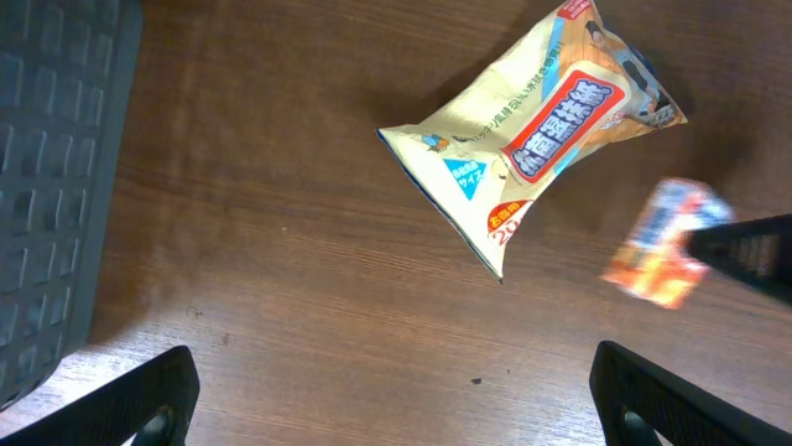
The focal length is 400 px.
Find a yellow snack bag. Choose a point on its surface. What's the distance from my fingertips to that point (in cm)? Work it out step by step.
Where the fingertips would meet: pixel (393, 367), depth: about 9.5 cm
Yellow snack bag: pixel (567, 97), depth: about 28.1 cm
Forward = object depth - fingertip depth = 28.1 - 9.5 = 18.6 cm
Right of the fingertips: about 12.1 cm
Down from the fingertips: about -12.3 cm
Total distance = sqrt(forward^2 + right^2 + down^2) = sqrt(18.6^2 + 12.1^2 + (-12.3)^2) = 25.4 cm
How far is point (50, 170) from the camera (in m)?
0.248
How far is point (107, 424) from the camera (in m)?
0.067
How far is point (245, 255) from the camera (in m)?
0.337
